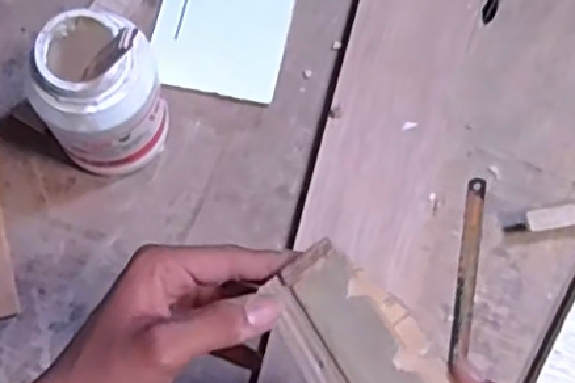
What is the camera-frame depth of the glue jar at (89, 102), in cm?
59.5
